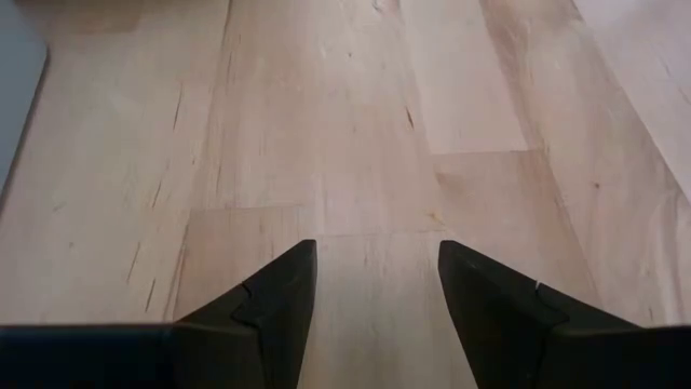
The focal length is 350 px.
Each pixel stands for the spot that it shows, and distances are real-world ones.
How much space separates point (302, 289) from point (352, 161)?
2.57 inches

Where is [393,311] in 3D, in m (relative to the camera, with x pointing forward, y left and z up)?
(0.113, -0.015, -0.037)

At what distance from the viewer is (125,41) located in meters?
0.17

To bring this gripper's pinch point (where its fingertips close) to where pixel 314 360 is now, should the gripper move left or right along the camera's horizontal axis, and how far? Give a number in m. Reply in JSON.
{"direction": "left", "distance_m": 0.020}

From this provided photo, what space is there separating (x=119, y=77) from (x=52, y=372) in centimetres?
16.3

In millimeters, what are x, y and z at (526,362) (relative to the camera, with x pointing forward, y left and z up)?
(63, -33, -30)

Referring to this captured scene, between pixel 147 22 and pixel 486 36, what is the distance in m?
0.17

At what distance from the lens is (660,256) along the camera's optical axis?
0.399 ft

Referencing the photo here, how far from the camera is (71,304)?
11.3cm

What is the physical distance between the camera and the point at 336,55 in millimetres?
167

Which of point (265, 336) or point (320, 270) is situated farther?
point (320, 270)

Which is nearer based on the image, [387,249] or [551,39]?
[387,249]

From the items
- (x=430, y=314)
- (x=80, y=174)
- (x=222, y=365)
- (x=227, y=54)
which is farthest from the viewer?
(x=227, y=54)

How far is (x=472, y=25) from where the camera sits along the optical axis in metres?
0.18

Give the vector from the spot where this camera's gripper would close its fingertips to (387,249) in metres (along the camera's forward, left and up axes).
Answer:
(0.013, -0.003, 0.001)

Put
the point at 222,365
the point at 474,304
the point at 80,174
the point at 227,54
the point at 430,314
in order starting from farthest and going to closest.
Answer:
the point at 227,54 → the point at 80,174 → the point at 430,314 → the point at 474,304 → the point at 222,365

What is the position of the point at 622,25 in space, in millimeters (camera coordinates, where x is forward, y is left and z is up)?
(177, -140, 88)

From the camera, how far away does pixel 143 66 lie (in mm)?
164

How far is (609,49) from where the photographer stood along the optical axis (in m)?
0.17

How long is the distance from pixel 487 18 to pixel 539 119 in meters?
0.07

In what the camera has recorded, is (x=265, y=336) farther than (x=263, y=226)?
No

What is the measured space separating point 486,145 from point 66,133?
175mm

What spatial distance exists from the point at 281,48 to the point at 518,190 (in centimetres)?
12.6

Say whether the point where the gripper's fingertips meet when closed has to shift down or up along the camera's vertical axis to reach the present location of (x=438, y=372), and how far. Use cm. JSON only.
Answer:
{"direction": "down", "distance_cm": 3.3}

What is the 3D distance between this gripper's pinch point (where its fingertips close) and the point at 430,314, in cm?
2.5

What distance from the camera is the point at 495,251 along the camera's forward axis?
122mm

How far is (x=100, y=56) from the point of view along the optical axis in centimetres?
16.7
